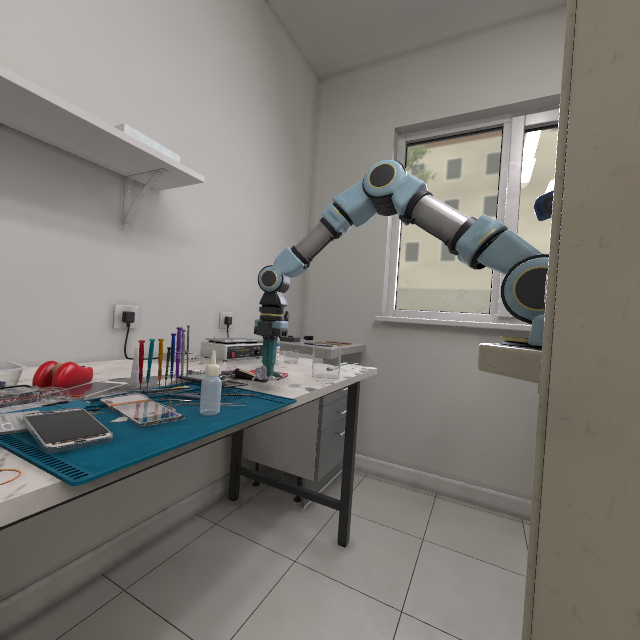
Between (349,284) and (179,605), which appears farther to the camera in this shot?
(349,284)

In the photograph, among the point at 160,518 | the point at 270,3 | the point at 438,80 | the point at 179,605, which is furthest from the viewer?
the point at 438,80

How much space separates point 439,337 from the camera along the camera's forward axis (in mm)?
1852

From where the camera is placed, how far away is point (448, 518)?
1.597 m

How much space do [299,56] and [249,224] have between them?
1218mm

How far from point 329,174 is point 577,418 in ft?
7.182

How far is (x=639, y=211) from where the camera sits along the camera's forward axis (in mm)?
271

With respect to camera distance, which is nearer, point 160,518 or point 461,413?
point 160,518

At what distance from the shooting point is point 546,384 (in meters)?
0.340

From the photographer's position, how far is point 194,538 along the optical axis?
1.336 metres

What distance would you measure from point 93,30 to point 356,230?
1.478 meters

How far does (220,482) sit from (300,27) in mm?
2536

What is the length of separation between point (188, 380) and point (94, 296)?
0.491m

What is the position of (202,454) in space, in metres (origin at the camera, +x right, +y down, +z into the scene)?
(-0.554, 0.634, 1.527)

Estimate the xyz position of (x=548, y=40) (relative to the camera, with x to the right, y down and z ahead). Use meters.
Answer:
(1.166, -1.426, 1.651)

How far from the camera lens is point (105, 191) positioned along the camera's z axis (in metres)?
1.073

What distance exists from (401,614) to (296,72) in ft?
8.895

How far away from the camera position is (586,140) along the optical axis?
12.38 inches

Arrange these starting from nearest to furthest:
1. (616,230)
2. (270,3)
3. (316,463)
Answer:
(616,230) → (316,463) → (270,3)

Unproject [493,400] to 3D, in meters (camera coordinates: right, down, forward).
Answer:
(0.922, 0.428, 1.721)

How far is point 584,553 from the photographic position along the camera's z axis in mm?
294

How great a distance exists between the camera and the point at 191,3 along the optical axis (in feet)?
4.325

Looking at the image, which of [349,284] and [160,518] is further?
[349,284]
